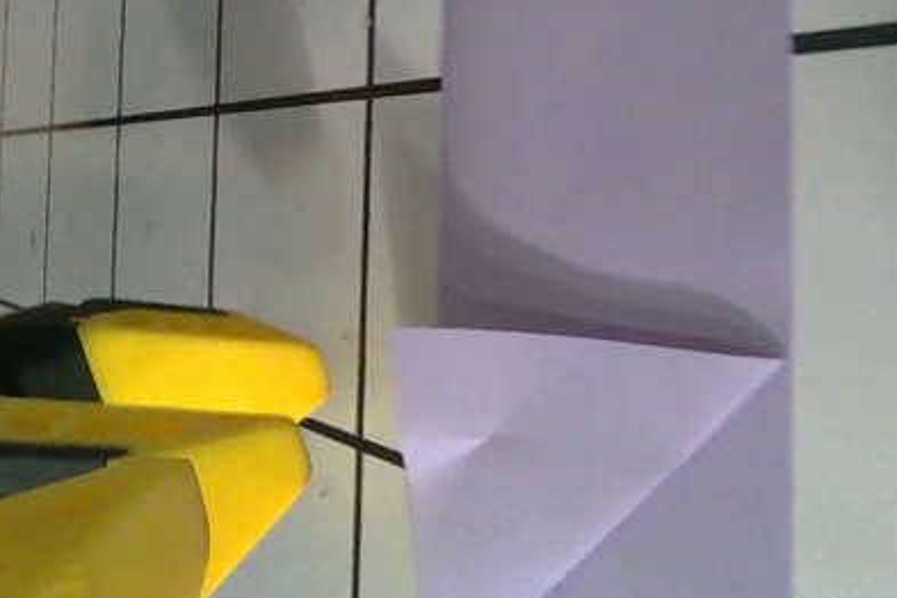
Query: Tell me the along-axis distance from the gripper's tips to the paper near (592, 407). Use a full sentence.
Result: In the gripper's forward direction, the gap from the tips to the paper measures 8.2cm.
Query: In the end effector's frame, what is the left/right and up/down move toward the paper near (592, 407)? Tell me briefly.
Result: You'd move 1.1cm to the right and 6.0cm down.
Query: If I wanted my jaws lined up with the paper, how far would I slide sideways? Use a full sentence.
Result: I need to move sideways to line up with the paper, and the move is 1.1cm to the right.
